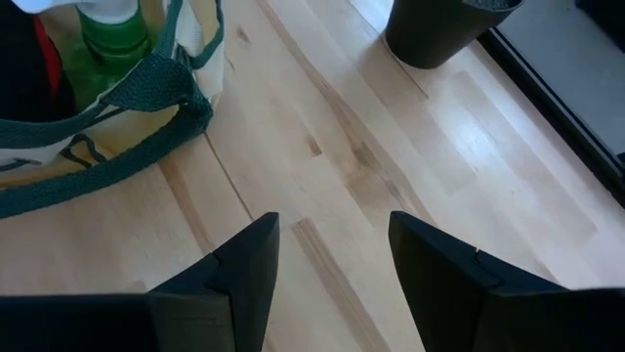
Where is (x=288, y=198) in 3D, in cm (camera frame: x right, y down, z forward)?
(-1.9, 2.1, 27.1)

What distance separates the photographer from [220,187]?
0.263 metres

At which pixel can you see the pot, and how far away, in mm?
(439,30), 304 mm

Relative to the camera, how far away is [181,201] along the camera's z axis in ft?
0.826

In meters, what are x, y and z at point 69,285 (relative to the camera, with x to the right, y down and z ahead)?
(-0.164, 0.075, 0.215)

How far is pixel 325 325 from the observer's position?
23.9 centimetres

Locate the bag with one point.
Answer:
(118, 109)

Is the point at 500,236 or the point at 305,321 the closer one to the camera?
the point at 305,321

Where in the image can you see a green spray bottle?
(112, 30)

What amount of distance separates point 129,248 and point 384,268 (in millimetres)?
198

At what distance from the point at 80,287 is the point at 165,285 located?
8.29 inches

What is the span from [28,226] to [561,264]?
45.0 cm

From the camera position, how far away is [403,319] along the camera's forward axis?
0.253 m

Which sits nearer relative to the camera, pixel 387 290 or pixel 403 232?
pixel 403 232

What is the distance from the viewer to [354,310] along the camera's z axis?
0.248 metres

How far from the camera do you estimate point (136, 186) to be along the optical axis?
0.250 metres

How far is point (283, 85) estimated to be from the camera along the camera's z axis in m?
0.315

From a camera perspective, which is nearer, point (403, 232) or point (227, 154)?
point (403, 232)

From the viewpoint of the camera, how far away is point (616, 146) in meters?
0.394

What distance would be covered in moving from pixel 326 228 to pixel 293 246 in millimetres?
32
